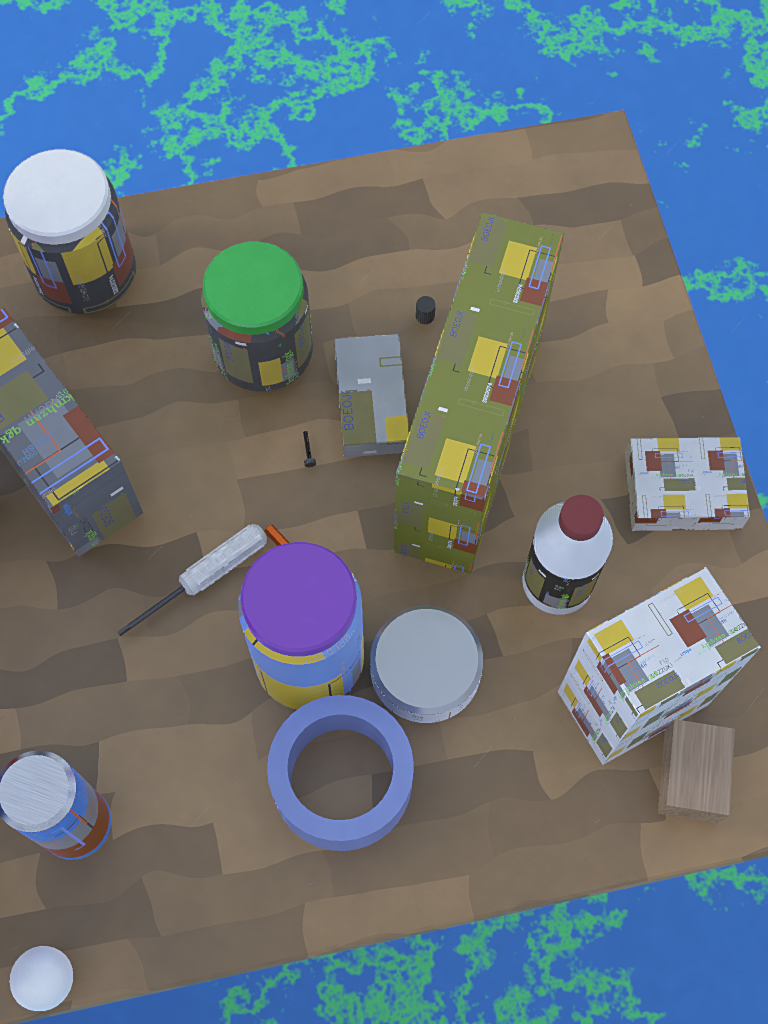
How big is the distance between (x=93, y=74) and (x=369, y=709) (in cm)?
152.6

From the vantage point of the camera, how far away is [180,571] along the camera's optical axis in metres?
1.07

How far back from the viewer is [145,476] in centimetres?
110.2

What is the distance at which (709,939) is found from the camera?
5.454 ft

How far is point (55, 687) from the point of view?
1.03 metres

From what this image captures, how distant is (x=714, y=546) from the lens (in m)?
1.08

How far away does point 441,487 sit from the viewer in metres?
0.93

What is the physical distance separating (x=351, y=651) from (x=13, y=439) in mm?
301

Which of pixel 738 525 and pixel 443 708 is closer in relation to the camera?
pixel 443 708

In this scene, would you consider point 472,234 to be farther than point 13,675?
Yes

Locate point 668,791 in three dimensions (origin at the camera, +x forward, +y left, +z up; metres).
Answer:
(0.971, -0.205, -0.202)

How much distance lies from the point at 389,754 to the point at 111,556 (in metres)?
0.28

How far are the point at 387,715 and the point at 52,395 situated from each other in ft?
1.14

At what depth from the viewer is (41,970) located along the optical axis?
91.7 cm

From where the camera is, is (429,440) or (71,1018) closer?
(429,440)

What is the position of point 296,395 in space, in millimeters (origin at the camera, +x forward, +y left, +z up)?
(1131, 73, 98)

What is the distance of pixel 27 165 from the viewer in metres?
1.07
